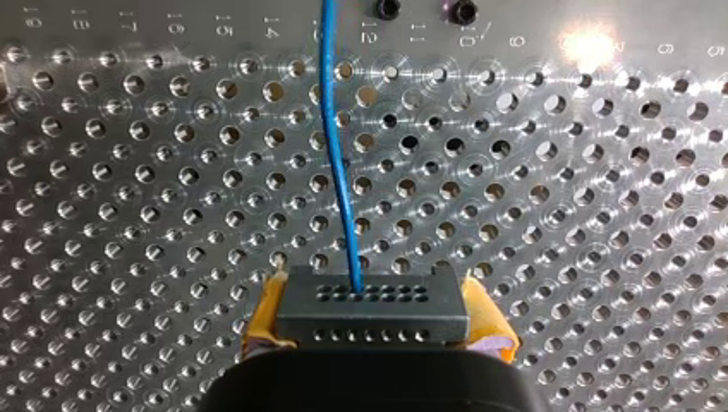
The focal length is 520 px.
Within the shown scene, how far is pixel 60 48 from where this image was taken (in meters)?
0.22

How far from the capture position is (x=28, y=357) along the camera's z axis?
0.28m

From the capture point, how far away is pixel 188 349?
0.27 meters

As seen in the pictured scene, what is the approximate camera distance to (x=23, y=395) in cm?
29.0

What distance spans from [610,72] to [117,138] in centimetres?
21.4

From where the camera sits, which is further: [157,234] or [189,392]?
[189,392]

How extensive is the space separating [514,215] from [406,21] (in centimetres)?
10.0

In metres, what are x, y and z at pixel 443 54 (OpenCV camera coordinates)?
(0.032, -0.069, 0.214)

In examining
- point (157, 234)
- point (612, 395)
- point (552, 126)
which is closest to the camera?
point (552, 126)

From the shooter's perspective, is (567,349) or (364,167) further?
(567,349)

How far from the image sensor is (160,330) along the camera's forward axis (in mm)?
270

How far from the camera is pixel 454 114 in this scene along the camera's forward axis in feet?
0.73

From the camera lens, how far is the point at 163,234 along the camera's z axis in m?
0.25

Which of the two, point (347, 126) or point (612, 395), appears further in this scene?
point (612, 395)

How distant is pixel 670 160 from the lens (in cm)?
22.7

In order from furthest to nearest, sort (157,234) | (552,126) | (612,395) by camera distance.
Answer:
(612,395) → (157,234) → (552,126)

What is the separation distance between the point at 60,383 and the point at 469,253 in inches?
9.19

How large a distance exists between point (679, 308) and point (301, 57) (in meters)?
0.21

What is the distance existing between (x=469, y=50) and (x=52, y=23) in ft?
0.57

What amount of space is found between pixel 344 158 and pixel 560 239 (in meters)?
0.11

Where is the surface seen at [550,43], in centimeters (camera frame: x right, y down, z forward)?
(7.5, -7.2, 21.1)

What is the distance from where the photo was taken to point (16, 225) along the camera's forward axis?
25.2 cm

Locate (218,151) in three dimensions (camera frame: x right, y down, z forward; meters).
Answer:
(-0.066, -0.031, 0.233)
